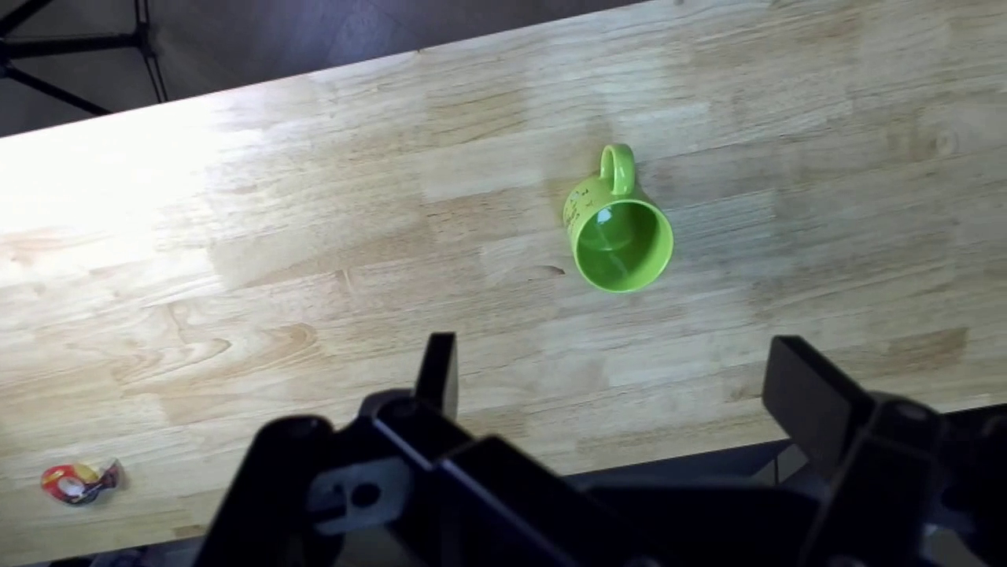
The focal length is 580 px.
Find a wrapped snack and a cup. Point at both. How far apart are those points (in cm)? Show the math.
Wrapped snack: at (75, 483), depth ≈ 69.3 cm
Cup: at (622, 244), depth ≈ 57.8 cm
Difference across the image ≈ 69.1 cm
Depth difference = 69.3 − 57.8 = 11.5 cm
Total distance = √(difference across the image² + depth difference²) = √(69.1² + 11.5²) = 70.1 cm
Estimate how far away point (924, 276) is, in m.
0.62
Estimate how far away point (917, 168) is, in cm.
56.6
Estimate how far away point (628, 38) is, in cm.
51.2
